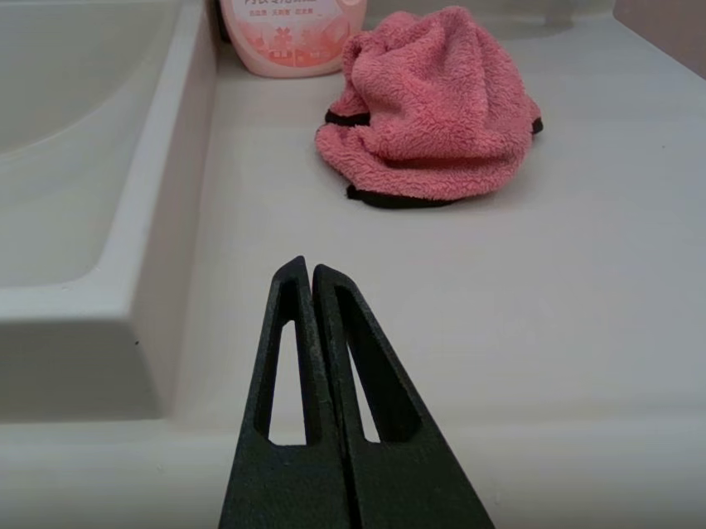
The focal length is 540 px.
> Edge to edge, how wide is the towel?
Around 5 inches.
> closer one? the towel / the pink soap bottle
The towel.
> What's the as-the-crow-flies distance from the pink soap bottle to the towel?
Around 6 inches.
